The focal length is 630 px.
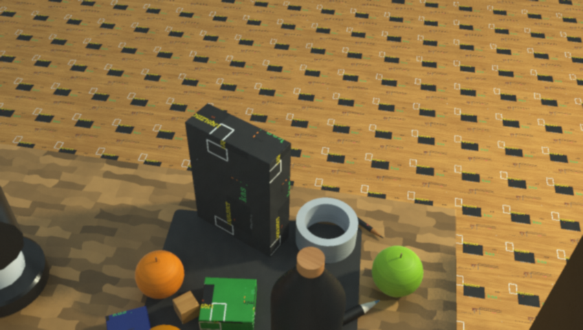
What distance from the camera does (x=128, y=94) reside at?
269.1cm

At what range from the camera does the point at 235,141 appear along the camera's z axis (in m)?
0.925

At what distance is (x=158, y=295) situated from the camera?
96.3 centimetres

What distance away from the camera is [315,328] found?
703 mm

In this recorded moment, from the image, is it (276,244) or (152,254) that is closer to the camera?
(152,254)

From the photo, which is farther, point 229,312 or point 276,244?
point 276,244

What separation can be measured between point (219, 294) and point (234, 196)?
0.505ft

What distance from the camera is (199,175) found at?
40.35 inches

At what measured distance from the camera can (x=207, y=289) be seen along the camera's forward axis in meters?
0.976

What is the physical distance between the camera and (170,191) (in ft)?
3.792

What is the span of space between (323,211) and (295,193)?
86 mm

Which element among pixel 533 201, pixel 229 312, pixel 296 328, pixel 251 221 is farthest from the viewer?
pixel 533 201

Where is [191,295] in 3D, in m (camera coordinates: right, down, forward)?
(-0.154, 0.200, 0.967)

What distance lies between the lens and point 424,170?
240.9 centimetres

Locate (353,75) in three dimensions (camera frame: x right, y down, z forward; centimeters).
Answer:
(27.8, -39.8, 281.0)

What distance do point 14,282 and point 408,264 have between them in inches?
23.94

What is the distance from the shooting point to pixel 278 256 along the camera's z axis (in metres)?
1.058

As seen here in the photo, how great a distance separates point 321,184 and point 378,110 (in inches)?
19.62

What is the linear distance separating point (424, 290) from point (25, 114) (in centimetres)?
208.9

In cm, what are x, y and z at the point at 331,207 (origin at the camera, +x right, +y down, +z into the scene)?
(6.8, 7.3, 108.3)

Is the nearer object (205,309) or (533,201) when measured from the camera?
(205,309)

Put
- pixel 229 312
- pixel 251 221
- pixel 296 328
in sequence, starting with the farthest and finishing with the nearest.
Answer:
pixel 251 221 > pixel 229 312 > pixel 296 328

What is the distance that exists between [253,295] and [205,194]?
0.192m
